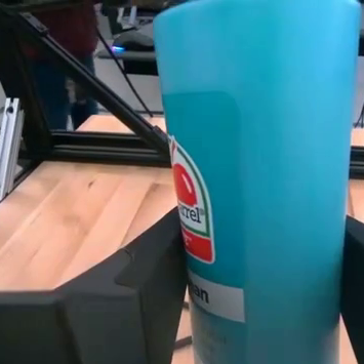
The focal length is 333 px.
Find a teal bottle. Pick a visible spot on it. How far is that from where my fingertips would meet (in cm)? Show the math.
Where the fingertips would meet: at (264, 242), depth ≈ 10.9 cm
Teal bottle: at (255, 176), depth ≈ 6.9 cm
Forward = object depth − fingertip depth = 6.9 − 10.9 = -4.0 cm
Right of the fingertips ≈ -0.6 cm
Down from the fingertips ≈ -2.1 cm
Total distance = √(forward² + right² + down²) = √((-4.0)² + (-0.6)² + (-2.1)²) = 4.6 cm
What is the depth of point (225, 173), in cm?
7.1
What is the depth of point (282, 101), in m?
0.065
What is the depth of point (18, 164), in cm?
50.6
